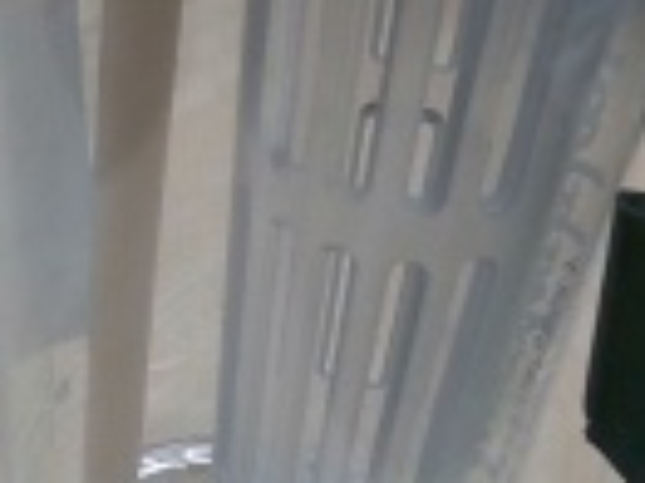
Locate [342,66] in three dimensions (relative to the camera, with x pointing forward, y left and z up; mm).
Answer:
(93, -1, 15)

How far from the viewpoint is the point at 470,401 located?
117mm

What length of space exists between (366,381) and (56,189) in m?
0.037

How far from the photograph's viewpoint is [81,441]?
12.4 centimetres

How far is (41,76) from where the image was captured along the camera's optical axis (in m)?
0.099

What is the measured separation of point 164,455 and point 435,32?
2.30 inches

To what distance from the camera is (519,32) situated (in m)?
0.092

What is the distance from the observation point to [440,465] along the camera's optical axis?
12.2 centimetres

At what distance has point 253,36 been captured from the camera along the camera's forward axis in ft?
0.301

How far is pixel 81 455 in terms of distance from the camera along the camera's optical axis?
4.93 inches

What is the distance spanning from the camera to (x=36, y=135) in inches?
4.04

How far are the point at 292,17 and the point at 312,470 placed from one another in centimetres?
5.2

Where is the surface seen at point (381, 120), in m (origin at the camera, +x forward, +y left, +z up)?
(0.096, -0.005, 0.011)

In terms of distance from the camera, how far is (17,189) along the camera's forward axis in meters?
0.108

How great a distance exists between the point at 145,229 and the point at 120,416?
26 mm

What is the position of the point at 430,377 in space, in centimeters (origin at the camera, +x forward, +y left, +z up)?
(11.4, -1.0, -1.4)

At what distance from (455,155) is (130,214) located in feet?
0.102

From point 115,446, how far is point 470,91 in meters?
0.058
